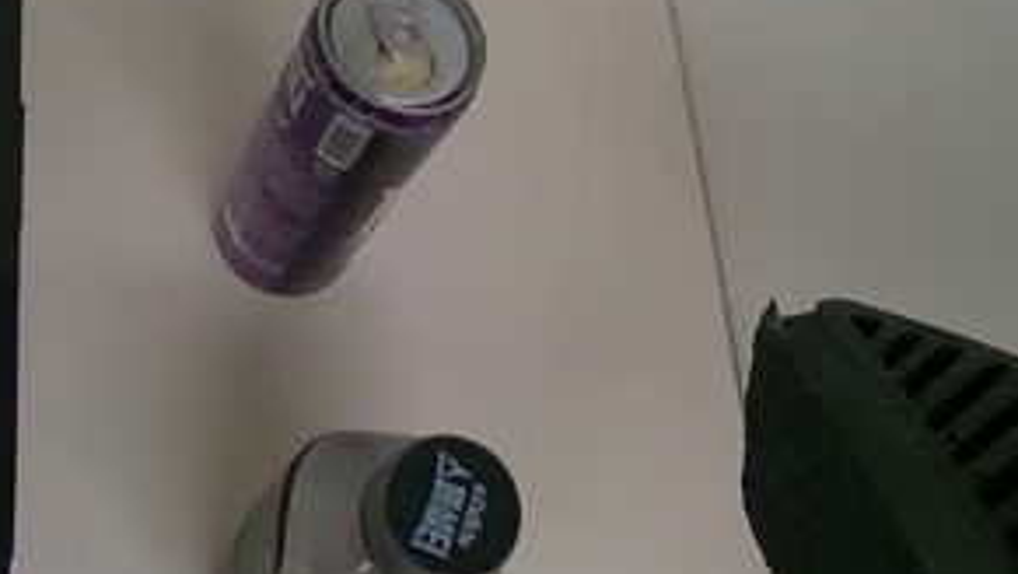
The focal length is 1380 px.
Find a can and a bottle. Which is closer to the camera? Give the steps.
Can: pixel (386, 64), depth ≈ 42.0 cm
Bottle: pixel (369, 554), depth ≈ 35.7 cm
Comparison: 35.7 < 42.0
Closer to the camera: bottle
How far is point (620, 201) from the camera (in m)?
0.614
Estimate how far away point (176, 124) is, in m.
0.560
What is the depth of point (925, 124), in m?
0.503
